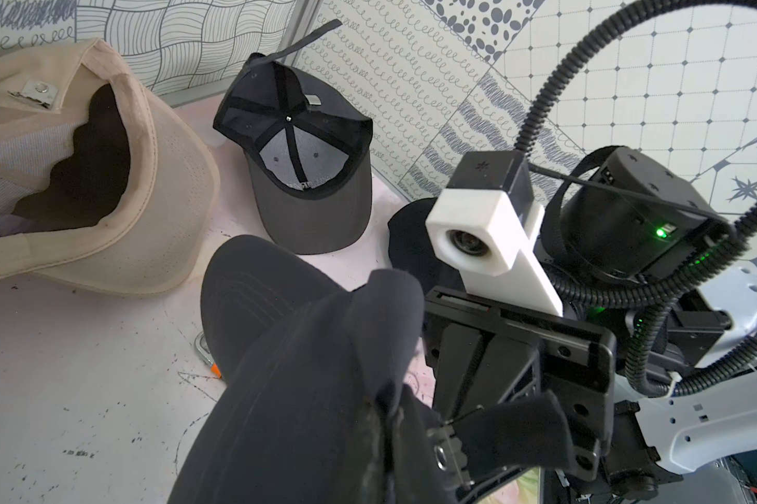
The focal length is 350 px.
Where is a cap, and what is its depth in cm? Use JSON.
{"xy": [58, 177], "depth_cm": 34.6}
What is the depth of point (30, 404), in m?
0.26
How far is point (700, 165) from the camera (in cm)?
54.3
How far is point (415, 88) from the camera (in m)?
0.67
